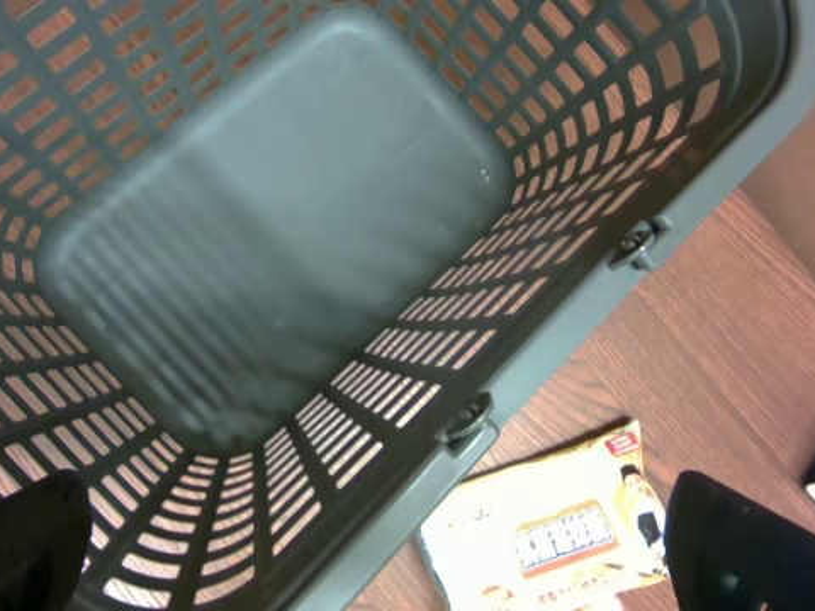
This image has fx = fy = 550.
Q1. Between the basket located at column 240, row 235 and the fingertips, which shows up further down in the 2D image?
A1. The fingertips

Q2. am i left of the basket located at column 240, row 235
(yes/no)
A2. No

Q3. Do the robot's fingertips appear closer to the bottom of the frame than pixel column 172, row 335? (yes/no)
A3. Yes

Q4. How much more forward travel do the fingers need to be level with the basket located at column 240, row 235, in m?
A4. 0.357 m

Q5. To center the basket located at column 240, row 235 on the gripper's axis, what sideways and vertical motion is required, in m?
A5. Left 0.104 m / down 0.072 m

